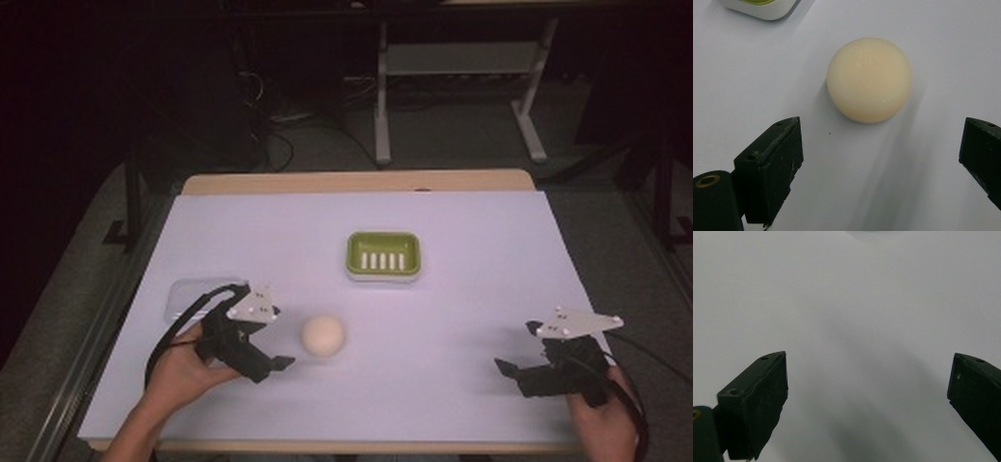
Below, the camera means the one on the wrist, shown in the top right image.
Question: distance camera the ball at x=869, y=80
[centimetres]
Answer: 14.7 centimetres

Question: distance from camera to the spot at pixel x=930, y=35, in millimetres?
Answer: 194 millimetres

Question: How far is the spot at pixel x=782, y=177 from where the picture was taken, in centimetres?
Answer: 7.8 centimetres

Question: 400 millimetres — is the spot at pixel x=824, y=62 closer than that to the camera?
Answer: Yes

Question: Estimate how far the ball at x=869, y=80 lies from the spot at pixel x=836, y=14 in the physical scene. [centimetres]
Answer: 11.2 centimetres

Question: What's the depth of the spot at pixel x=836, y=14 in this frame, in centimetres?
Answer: 21.9 centimetres

